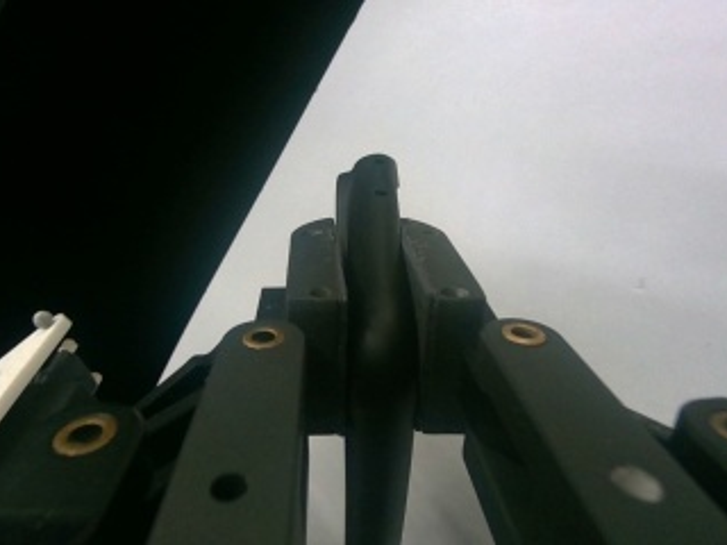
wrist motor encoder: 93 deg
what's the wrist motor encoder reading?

The wrist motor encoder reads 93 deg.

I want to know how far the spot at column 221, row 275 is from the camera. (Unit: cm) Answer in a sentence.

The camera is 51.1 cm from the spot at column 221, row 275.

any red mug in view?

No, no red mug.

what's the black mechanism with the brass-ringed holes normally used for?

It's a gripper, used for grabbing and holding objects.

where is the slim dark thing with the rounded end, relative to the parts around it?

It's between the two black jaw pads.

